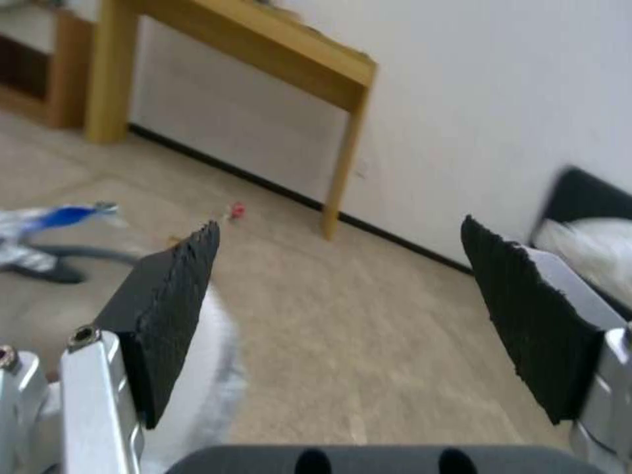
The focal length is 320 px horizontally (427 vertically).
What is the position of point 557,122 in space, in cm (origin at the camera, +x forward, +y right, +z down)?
(229.2, 172.8, -61.7)

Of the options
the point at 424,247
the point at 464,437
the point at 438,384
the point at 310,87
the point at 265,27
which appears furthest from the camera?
the point at 424,247

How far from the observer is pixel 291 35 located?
66.12 inches

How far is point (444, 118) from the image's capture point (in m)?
2.238

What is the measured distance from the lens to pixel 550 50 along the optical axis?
217.6 centimetres

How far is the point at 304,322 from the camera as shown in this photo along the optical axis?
1119 millimetres

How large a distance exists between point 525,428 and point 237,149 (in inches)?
76.17

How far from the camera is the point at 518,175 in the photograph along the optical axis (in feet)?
7.743

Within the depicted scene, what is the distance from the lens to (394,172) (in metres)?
2.302

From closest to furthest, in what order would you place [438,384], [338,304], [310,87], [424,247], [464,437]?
[464,437]
[438,384]
[338,304]
[310,87]
[424,247]

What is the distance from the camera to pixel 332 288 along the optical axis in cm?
141.0

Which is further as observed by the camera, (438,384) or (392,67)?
(392,67)

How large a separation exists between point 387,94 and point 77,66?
1.815 meters

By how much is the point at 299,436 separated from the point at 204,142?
1.823 meters

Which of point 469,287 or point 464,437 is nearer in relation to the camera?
point 464,437

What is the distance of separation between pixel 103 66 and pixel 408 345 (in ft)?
5.885

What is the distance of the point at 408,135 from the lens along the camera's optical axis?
7.392ft

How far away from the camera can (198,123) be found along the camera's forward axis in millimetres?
2161

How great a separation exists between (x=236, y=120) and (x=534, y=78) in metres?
2.065

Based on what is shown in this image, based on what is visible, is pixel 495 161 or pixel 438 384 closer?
pixel 438 384

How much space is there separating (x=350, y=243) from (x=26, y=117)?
1.793 meters

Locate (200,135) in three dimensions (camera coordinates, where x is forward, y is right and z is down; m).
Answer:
(2.178, -0.787, -0.517)

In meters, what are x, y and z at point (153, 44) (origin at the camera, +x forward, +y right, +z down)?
(2.044, -1.041, -0.923)
